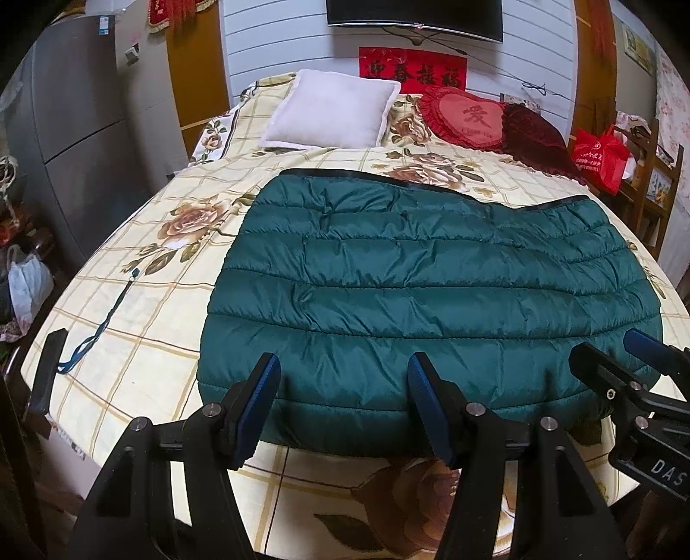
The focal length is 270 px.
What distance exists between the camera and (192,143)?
1.094 m

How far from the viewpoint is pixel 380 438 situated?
0.136 m

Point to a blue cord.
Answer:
(102, 323)

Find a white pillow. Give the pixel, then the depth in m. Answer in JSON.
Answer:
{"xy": [330, 111], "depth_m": 0.715}

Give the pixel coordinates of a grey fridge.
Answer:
(72, 125)

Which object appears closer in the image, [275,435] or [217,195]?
[275,435]

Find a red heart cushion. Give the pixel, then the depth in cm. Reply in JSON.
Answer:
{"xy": [465, 115], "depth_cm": 85.8}

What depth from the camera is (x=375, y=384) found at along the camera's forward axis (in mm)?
137

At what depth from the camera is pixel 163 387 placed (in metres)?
0.208

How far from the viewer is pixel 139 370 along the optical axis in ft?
0.716

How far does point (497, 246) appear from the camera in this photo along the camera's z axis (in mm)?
181

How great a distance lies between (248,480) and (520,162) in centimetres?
118.9

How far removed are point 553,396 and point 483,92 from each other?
1.316 meters

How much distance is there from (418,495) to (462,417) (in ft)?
0.428

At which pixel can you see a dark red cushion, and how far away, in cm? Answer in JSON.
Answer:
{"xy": [534, 134], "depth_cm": 82.4}

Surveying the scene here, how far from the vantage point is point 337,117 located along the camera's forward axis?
71.7 centimetres

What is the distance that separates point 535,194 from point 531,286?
0.521m

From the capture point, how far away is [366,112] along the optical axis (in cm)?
72.7

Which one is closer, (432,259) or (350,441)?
(350,441)

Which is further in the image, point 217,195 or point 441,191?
point 217,195

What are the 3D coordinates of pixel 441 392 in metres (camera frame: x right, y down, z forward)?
(0.035, 0.037, 0.086)

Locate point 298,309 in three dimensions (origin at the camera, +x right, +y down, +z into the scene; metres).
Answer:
(-0.030, 0.013, 0.169)

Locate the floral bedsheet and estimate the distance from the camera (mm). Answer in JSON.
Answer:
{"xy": [142, 302], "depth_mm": 294}
